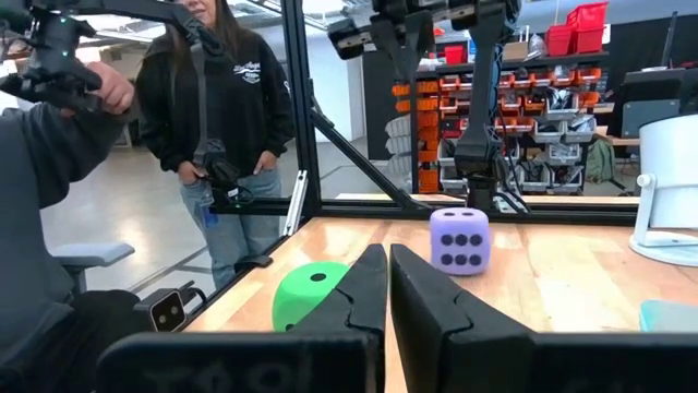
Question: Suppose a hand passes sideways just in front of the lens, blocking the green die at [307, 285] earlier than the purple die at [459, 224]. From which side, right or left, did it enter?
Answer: left

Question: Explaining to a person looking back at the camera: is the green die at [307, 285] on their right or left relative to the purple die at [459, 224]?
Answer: right

